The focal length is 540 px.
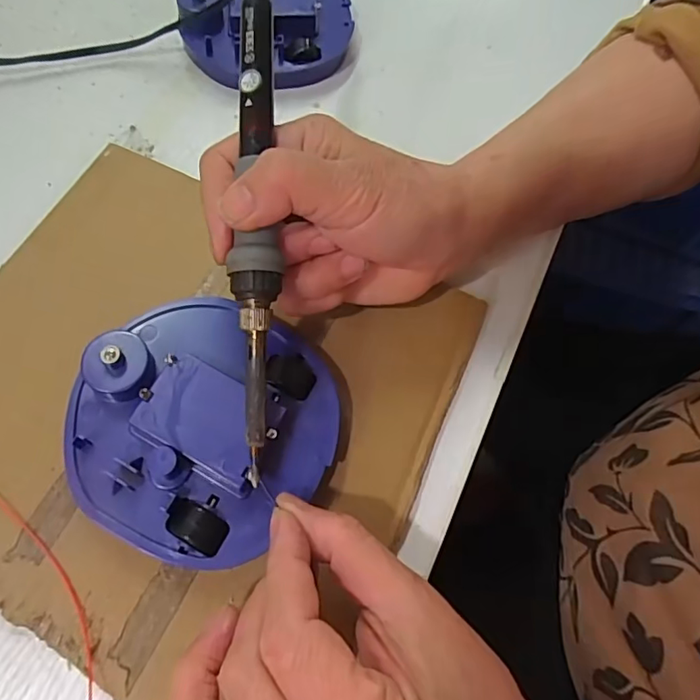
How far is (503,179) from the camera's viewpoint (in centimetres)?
23.1

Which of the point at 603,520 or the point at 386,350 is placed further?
the point at 603,520

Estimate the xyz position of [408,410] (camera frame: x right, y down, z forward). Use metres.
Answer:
(0.024, 0.026, 0.247)

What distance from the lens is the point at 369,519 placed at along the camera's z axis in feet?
0.755

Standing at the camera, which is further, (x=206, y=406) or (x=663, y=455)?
(x=663, y=455)

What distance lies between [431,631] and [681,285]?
0.761 metres

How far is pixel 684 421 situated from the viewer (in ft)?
1.083

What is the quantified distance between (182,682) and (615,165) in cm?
28.1

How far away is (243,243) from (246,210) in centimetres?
1.3

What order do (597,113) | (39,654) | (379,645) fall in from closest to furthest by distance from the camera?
1. (379,645)
2. (39,654)
3. (597,113)

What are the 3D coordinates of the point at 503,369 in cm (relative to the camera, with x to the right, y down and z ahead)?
(7.2, 0.8, 27.1)

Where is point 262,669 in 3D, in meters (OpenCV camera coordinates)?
(-0.026, 0.091, 0.157)

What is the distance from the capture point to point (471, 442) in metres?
0.254

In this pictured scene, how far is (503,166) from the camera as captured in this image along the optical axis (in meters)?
0.235

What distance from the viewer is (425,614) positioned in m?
0.184

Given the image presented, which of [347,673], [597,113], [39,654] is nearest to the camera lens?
[347,673]

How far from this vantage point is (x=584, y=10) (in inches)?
40.79

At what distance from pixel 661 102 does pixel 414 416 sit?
0.624 ft

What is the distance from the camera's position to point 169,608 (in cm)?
20.7

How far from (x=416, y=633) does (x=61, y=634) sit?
0.134 meters

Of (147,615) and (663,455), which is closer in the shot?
(147,615)

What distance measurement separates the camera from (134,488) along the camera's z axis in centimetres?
20.8

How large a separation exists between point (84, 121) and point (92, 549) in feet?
0.795
